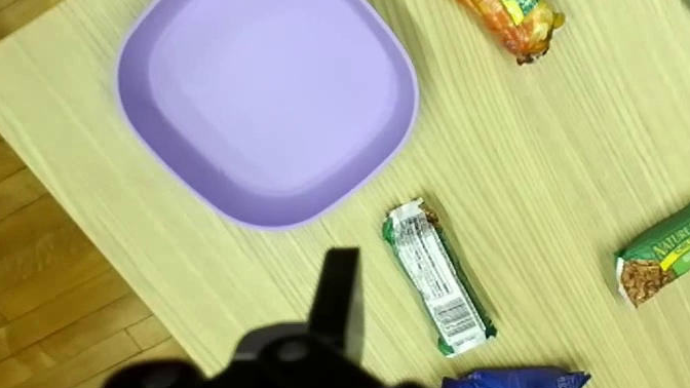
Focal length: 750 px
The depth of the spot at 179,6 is 521 mm.
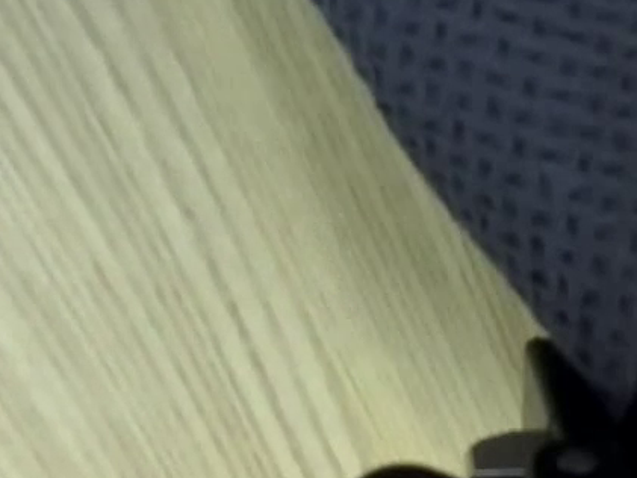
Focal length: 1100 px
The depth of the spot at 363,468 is 250 mm.
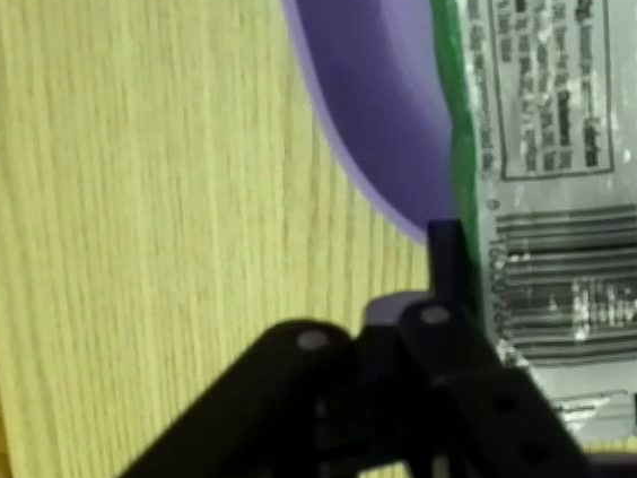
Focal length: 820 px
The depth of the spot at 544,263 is 149 mm.
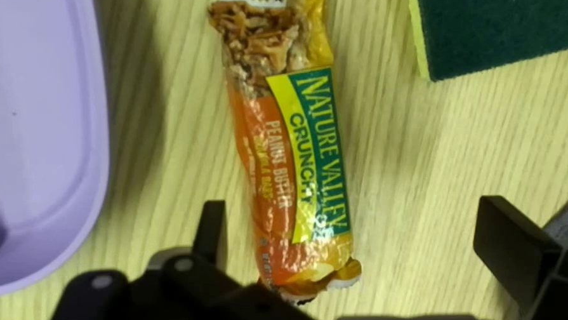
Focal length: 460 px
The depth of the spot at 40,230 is 201 mm.
